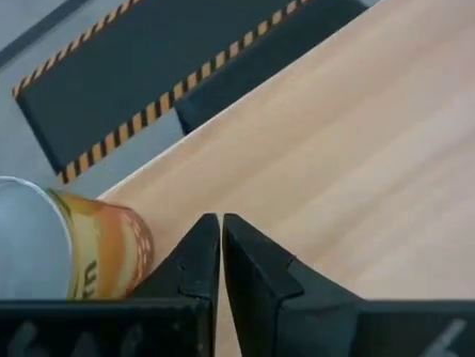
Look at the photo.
**Question:** Along the gripper's forward direction, how far do the fingertips have left to the can @ <26, 241>? Measure in mm.
**Answer:** That'd be 10 mm.

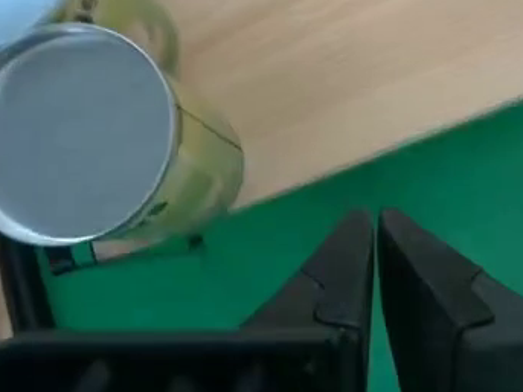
**Question:** Along the gripper's forward direction, how far do the fingertips have left to the can @ <99, 154>? Measure in mm.
**Answer:** That'd be 39 mm.

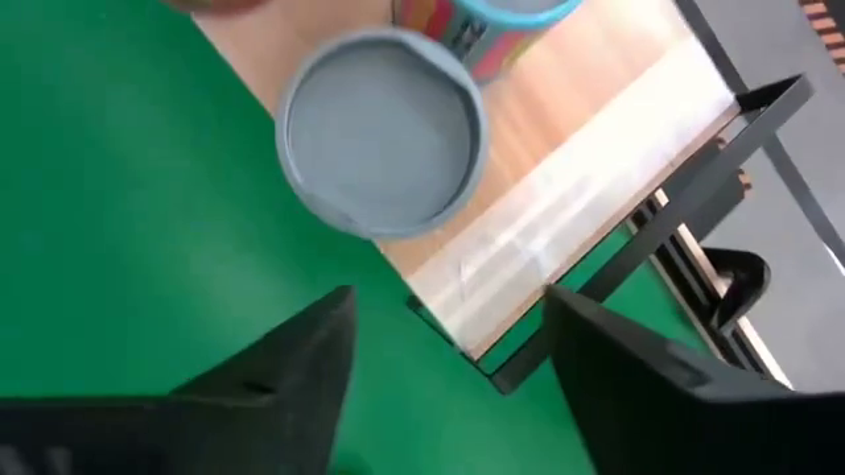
**Question:** Along the gripper's forward direction, how far do the fingertips have left to the can @ <489, 31>? Measure in mm.
**Answer:** That'd be 68 mm.

